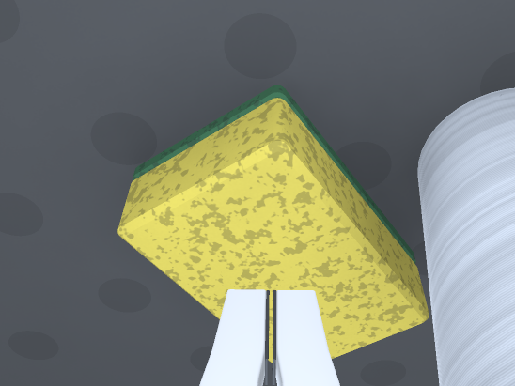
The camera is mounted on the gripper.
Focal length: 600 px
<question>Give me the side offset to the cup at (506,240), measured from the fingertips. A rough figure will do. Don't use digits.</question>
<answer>Right: five centimetres</answer>
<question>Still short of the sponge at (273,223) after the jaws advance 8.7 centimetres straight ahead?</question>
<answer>No</answer>
